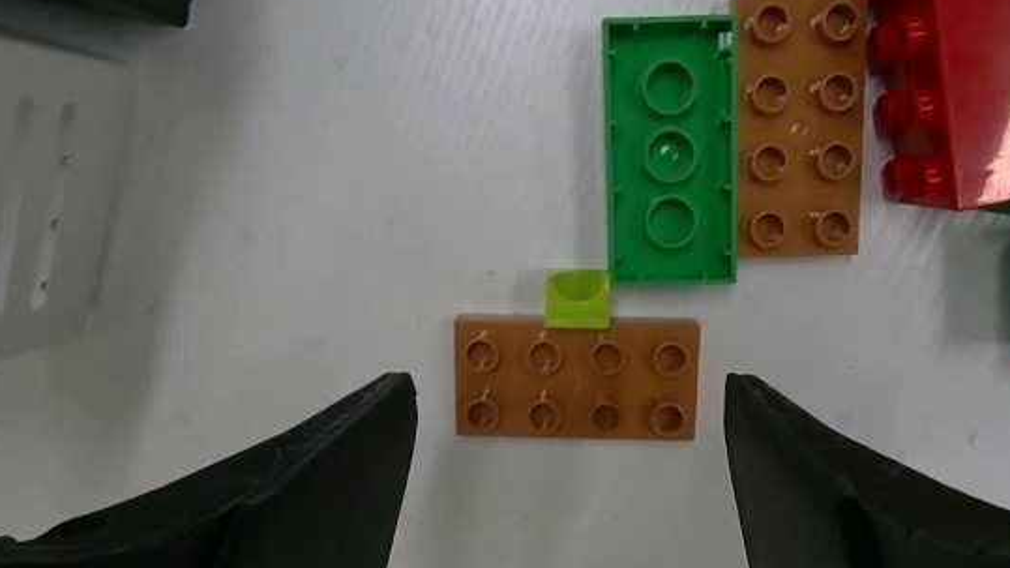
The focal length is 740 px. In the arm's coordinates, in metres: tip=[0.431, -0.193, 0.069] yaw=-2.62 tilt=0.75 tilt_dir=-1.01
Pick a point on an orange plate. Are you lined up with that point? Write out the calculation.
Orange plate: pixel (578, 377)
Where the gripper would land, going straight down: (576, 351)
Gap right in the image ≈ 0.000 m
Gap up in the image ≈ -0.007 m
Image right, in the arm's axes = (cos(yaw), sin(yaw)) = (cos(-2.62), sin(-2.62)) = (-0.867, -0.498)
Image up, in the arm's axes = (-sin(yaw), cos(yaw)) = (0.498, -0.867)
Move = gap right × image right + gap up × image up = 0.000 × (-0.867, -0.498) + (-0.007) × (0.498, -0.867) = (-0.003, 0.006) m
Goal = tip + move = (0.431, -0.193) + (-0.003, 0.006) = (0.428, -0.187) m
Length of the move = √((-0.003)² + 0.006²) = 0.007 m
Lined up (within 0.02 m)? 0.007 < 0.02, so yes
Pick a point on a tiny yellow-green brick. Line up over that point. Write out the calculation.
Tiny yellow-green brick: pixel (581, 295)
Where the gripper would land, going straight down: (576, 351)
Gap right in the image ≈ 0.001 m
Gap up in the image ≈ 0.014 m
Image right, in the arm's axes = (cos(yaw), sin(yaw)) = (cos(-2.62), sin(-2.62)) = (-0.867, -0.498)
Image up, in the arm's axes = (-sin(yaw), cos(yaw)) = (0.498, -0.867)
Move = gap right × image right + gap up × image up = 0.001 × (-0.867, -0.498) + 0.014 × (0.498, -0.867) = (0.006, -0.013) m
Goal = tip + move = (0.431, -0.193) + (0.006, -0.013) = (0.437, -0.206) m
Length of the move = √(0.006² + (-0.013)²) = 0.014 m
Lined up to begin with (within 0.02 m)? 0.014 < 0.02, so yes
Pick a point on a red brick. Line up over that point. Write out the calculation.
Red brick: pixel (958, 47)
Where the gripper would land, going straight down: (576, 351)
Gap right in the image ≈ 0.082 m
Gap up in the image ≈ 0.069 m
Image right, in the arm's axes = (cos(yaw), sin(yaw)) = (cos(-2.62), sin(-2.62)) = (-0.867, -0.498)
Image up, in the arm's axes = (-sin(yaw), cos(yaw)) = (0.498, -0.867)
Move = gap right × image right + gap up × image up = 0.082 × (-0.867, -0.498) + 0.069 × (0.498, -0.867) = (-0.037, -0.101) m
Goal = tip + move = (0.431, -0.193) + (-0.037, -0.101) = (0.394, -0.294) m
Length of the move = √((-0.037)² + (-0.101)²) = 0.108 m
Lined up to begin with (within 0.02 m)? 0.108 ≥ 0.02, so no
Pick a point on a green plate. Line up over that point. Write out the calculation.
Green plate: pixel (669, 150)
Where the gripper would land, going straight down: (576, 351)
Gap right in the image ≈ 0.023 m
Gap up in the image ≈ 0.050 m
Image right, in the arm's axes = (cos(yaw), sin(yaw)) = (cos(-2.62), sin(-2.62)) = (-0.867, -0.498)
Image up, in the arm's axes = (-sin(yaw), cos(yaw)) = (0.498, -0.867)
Move = gap right × image right + gap up × image up = 0.023 × (-0.867, -0.498) + 0.050 × (0.498, -0.867) = (0.005, -0.055) m
Goal = tip + move = (0.431, -0.193) + (0.005, -0.055) = (0.436, -0.248) m
Length of the move = √(0.005² + (-0.055)²) = 0.055 m
Lined up to begin with (within 0.02 m)? 0.055 ≥ 0.02, so no
